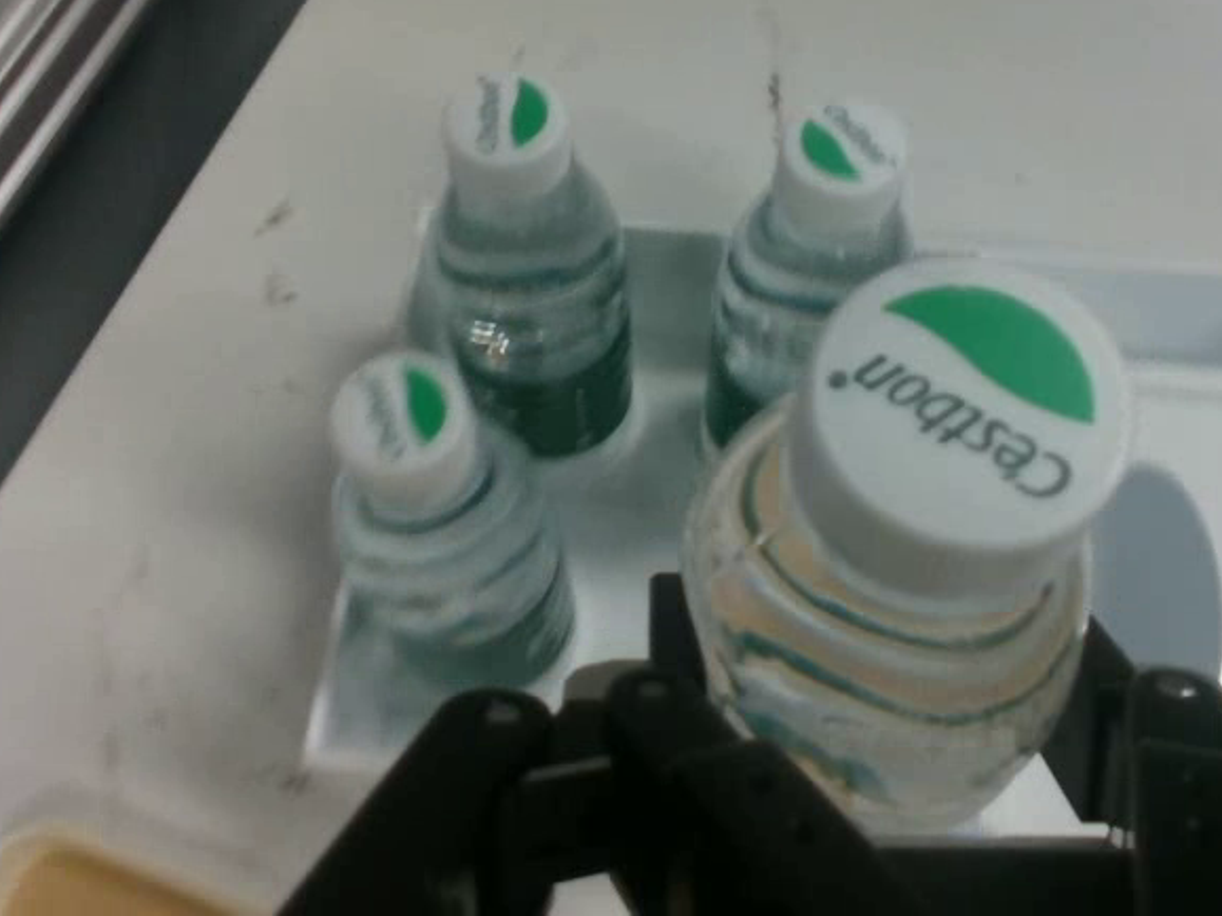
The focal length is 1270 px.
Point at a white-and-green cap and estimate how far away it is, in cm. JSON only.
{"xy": [961, 418], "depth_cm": 12.1}
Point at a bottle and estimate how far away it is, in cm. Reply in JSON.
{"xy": [828, 224], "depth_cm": 32.3}
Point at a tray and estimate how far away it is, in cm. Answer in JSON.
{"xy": [1204, 541], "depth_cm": 38.9}
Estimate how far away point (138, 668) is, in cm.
45.1
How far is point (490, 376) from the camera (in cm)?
39.0
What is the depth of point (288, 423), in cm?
49.0
